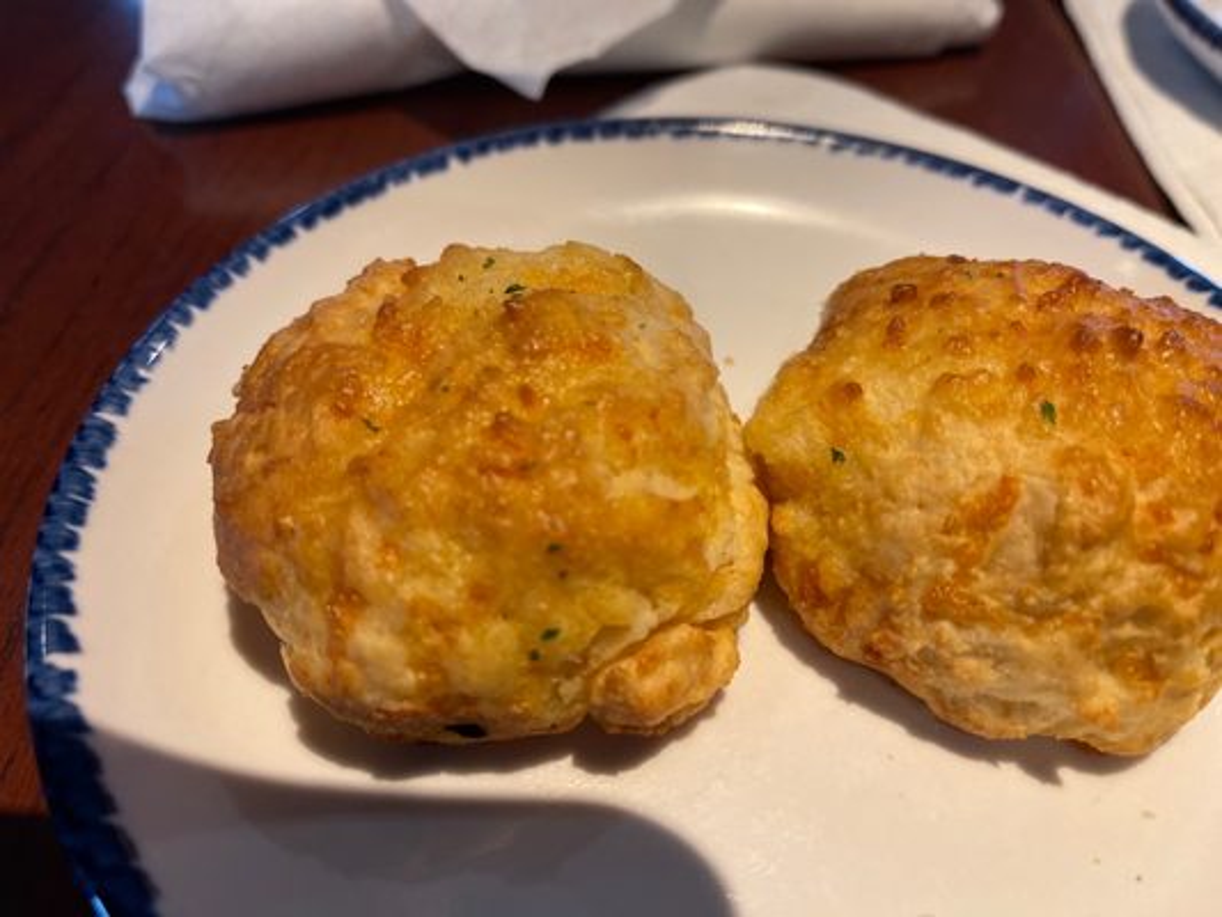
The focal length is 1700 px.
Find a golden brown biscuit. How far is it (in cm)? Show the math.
Location: (491, 500)
Edge pixels: (216, 441), (762, 555)
Apparent size = sqrt((762 - 216)^2 + (555 - 441)^2) = 558 px
Real size: about 7.2 cm
Distance = focal length * real size / apparent size = 1700 * 7.2 / 558 = 21.9 cm
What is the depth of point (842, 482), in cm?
23.1
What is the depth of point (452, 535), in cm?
21.4
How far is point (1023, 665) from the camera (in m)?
0.223
